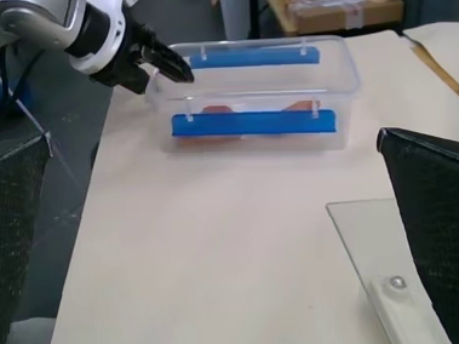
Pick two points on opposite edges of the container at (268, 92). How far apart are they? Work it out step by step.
Actual span ≈ 18.6 cm
Edges: (147, 94), (356, 92)
Span in the image = √((356 − 147)² + (94 − 92)²) = 209 px
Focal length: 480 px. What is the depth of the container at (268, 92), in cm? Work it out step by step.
Distance from the camera = focal length × actual span ÷ span in the image = 480 × 18.6 ÷ 209 = 42.7 cm
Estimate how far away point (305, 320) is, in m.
0.297
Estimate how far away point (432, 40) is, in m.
0.599
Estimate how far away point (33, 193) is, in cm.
9.0
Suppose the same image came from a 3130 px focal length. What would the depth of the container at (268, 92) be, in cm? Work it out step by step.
Distance from the camera = focal length × actual span ÷ span in the image = 3130 × 18.6 ÷ 209 = 278.6 cm
